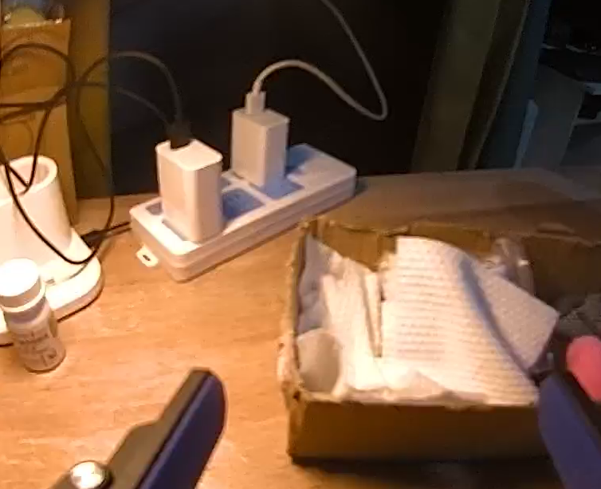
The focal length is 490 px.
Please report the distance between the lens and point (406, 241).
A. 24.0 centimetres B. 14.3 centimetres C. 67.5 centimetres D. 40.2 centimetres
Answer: A. 24.0 centimetres
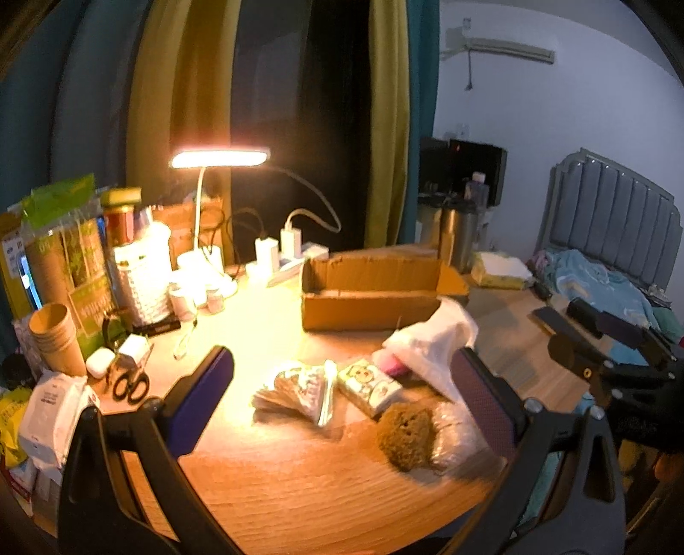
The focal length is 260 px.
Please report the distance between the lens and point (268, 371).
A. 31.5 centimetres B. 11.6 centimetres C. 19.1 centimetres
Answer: A. 31.5 centimetres
